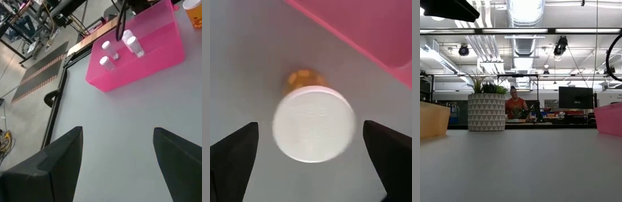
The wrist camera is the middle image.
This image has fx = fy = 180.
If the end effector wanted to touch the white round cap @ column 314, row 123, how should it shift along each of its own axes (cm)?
Left by 0.2 centimetres, up by 1.2 centimetres, back by 1.3 centimetres

